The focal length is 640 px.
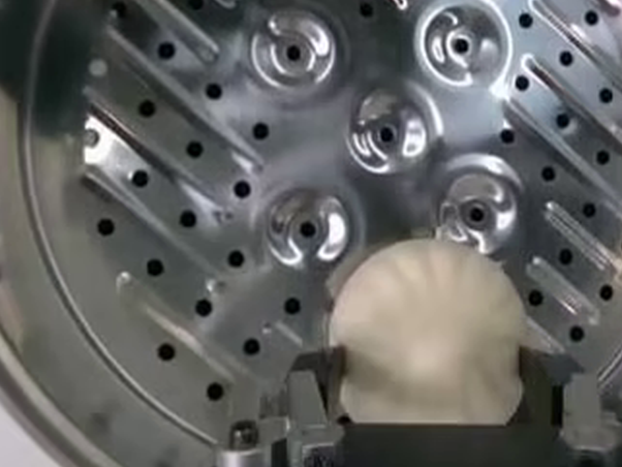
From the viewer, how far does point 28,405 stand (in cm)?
19.6

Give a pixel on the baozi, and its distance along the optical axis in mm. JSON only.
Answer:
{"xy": [423, 330], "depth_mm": 230}

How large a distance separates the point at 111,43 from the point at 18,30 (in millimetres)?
36

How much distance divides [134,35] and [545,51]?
173 mm

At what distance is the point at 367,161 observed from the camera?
0.889 feet

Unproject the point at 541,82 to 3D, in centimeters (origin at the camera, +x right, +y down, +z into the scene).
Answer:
(10.1, -6.7, 27.0)

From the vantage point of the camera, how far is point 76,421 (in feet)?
0.664

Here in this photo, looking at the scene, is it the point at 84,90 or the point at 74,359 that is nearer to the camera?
the point at 74,359

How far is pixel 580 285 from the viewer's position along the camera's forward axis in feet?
0.900

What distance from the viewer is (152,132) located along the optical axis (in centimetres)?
27.0

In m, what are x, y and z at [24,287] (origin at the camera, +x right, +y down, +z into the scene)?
(-0.095, 0.018, 0.232)

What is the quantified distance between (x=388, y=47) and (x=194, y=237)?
0.113 meters

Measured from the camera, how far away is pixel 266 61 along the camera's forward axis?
0.882 feet

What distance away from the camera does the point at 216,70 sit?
0.885 feet

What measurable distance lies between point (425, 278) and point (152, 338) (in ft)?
0.379

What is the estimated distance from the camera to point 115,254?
0.271 m

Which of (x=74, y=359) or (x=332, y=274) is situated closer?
(x=74, y=359)
